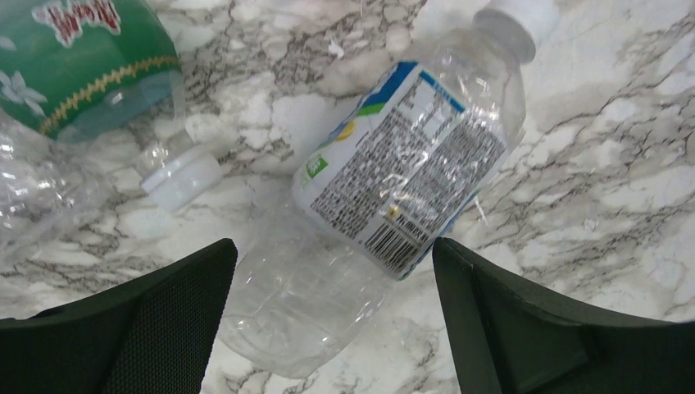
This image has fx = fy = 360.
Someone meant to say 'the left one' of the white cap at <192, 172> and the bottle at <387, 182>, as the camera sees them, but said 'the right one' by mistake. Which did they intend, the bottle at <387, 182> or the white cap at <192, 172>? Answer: the white cap
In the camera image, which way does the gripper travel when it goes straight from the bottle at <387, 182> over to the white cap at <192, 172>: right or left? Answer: left
